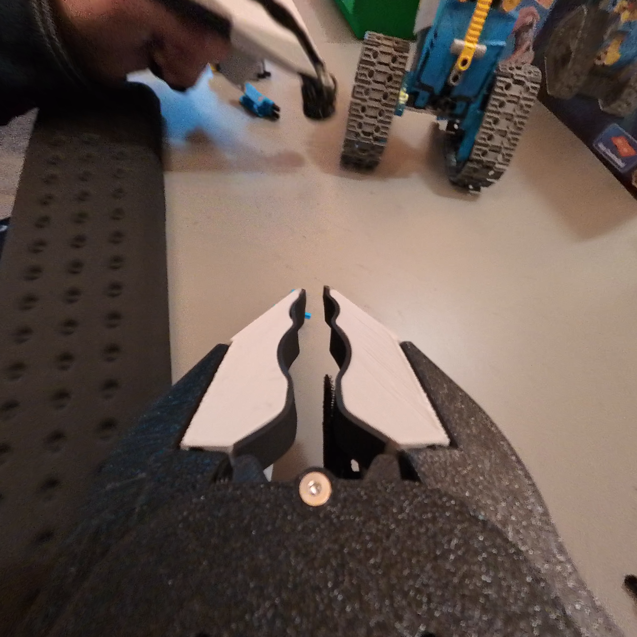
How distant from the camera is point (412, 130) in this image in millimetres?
313

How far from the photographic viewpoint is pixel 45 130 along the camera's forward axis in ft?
0.734

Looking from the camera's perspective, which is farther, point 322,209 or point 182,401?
point 322,209

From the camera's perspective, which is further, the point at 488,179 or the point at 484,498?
the point at 488,179

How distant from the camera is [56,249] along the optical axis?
181 mm

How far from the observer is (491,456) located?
0.061 meters

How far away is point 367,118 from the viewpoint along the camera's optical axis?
0.236 metres

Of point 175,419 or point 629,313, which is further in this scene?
point 629,313

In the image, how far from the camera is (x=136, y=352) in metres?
0.161

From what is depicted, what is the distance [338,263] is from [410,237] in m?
0.077

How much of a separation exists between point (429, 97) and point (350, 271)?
0.555ft

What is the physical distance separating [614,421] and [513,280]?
0.126 m

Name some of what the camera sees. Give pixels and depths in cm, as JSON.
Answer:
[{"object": "studded mat", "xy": [79, 275], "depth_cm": 17.5}]

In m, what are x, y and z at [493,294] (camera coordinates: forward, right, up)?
(0.231, 0.151, 0.021)

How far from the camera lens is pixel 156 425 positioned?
0.221 feet

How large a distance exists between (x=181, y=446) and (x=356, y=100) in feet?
0.934

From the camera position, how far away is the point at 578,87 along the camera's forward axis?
32.8 centimetres

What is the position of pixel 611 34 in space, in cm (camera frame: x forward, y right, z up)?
(28.8, 31.6, 30.7)
